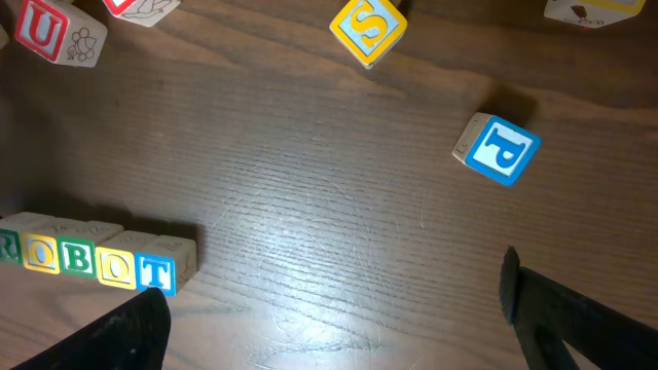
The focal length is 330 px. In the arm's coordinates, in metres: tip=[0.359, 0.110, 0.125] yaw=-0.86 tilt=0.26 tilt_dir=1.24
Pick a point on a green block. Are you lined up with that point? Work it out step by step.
Green block: pixel (76, 248)
Spot straight below the gripper: (353, 195)
Error right in the picture ~ -0.191 m
Error up in the picture ~ -0.038 m
Picture right, in the arm's axes = (cos(yaw), sin(yaw)) = (cos(-0.86), sin(-0.86)) = (0.652, -0.758)
Picture up, in the arm's axes = (-sin(yaw), cos(yaw)) = (0.758, 0.652)
Move = error right * picture right + error up * picture up = -0.191 * (0.652, -0.758) + (-0.038) * (0.758, 0.652) = (-0.153, 0.120) m
New position = tip + move = (0.359, 0.110) + (-0.153, 0.120) = (0.206, 0.230) m
Distance to move = sqrt((-0.153)**2 + 0.120**2) = 0.194 m
Lined up (within 0.02 m)? 0.194 >= 0.02, so no
